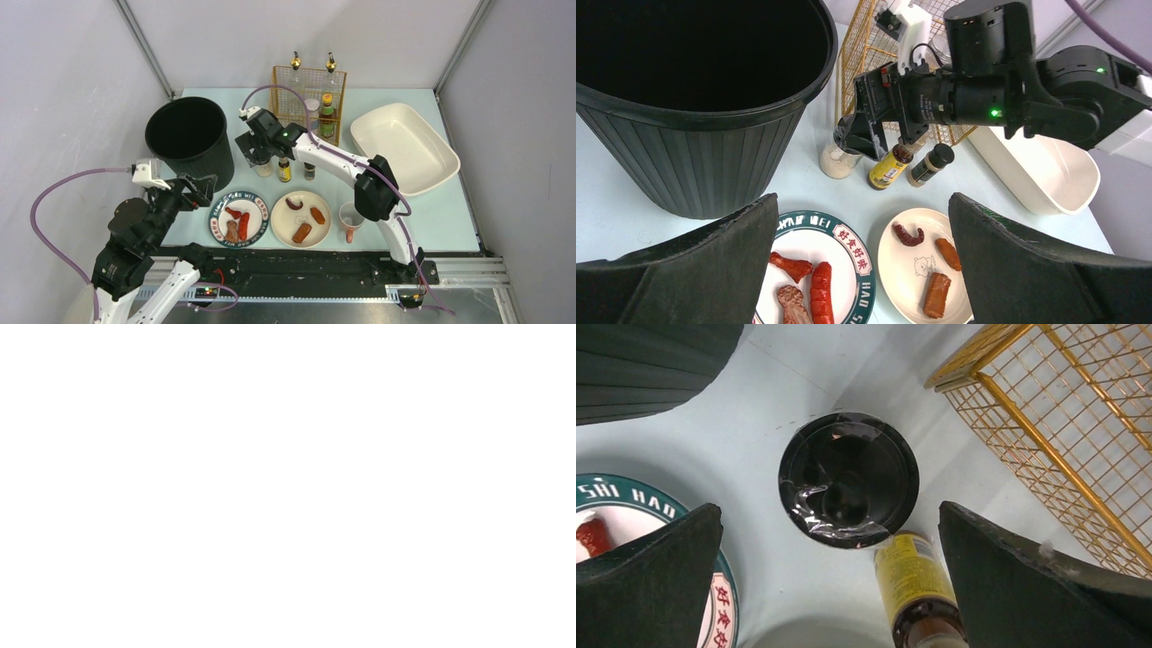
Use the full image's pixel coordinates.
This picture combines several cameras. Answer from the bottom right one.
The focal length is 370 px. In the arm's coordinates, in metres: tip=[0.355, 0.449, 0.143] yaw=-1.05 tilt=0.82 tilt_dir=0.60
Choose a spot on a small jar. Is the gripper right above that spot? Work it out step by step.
Small jar: at (848, 477)
Where the gripper would land: (830, 505)
Error right in the picture ≈ 0.007 m
Error up in the picture ≈ 0.012 m
Picture right, in the arm's axes = (cos(yaw), sin(yaw)) = (cos(-1.05), sin(-1.05)) = (0.498, -0.867)
Picture up, in the arm's axes = (-sin(yaw), cos(yaw)) = (0.867, 0.498)
Move = error right × picture right + error up × picture up = 0.007 × (0.498, -0.867) + 0.012 × (0.867, 0.498) = (0.014, 0.000) m
Target = tip + move = (0.355, 0.449) + (0.014, 0.000) = (0.369, 0.449) m
Distance to move = √(0.014² + 0.000²) = 0.014 m
Lined up (within 0.02 m)? 0.014 < 0.02, so yes
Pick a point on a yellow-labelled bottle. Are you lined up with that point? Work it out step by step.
Yellow-labelled bottle: at (911, 587)
Where the gripper would land: (830, 505)
Error right in the picture ≈ 0.039 m
Error up in the picture ≈ -0.047 m
Picture right, in the arm's axes = (cos(yaw), sin(yaw)) = (cos(-1.05), sin(-1.05)) = (0.498, -0.867)
Picture up, in the arm's axes = (-sin(yaw), cos(yaw)) = (0.867, 0.498)
Move = error right × picture right + error up × picture up = 0.039 × (0.498, -0.867) + (-0.047) × (0.867, 0.498) = (-0.021, -0.057) m
Target = tip + move = (0.355, 0.449) + (-0.021, -0.057) = (0.334, 0.392) m
Distance to move = √((-0.021)² + (-0.057)²) = 0.061 m
Lined up (within 0.02 m)? 0.061 ≥ 0.02, so no
